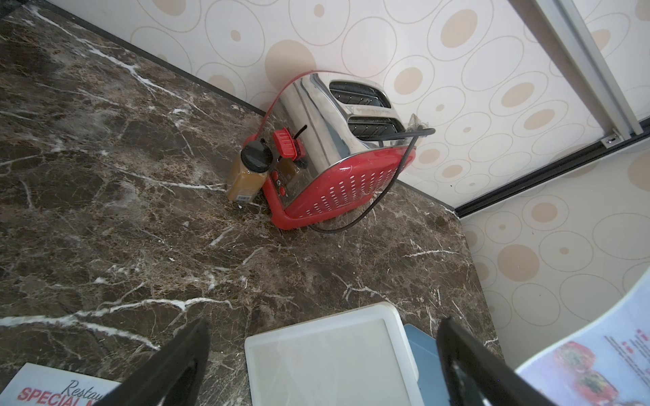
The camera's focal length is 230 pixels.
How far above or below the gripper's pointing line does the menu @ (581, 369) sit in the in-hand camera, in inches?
2.5 inches down.

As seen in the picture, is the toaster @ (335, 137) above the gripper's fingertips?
Yes.

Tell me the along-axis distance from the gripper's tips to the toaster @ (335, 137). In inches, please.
9.6 inches.

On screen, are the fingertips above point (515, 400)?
Yes.

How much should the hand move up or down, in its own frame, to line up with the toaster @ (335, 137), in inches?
0.9 inches up.

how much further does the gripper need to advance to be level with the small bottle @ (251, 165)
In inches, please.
9.4 inches.

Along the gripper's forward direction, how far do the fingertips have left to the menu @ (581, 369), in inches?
0.8 inches.

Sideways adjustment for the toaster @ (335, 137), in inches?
0.7 inches right.

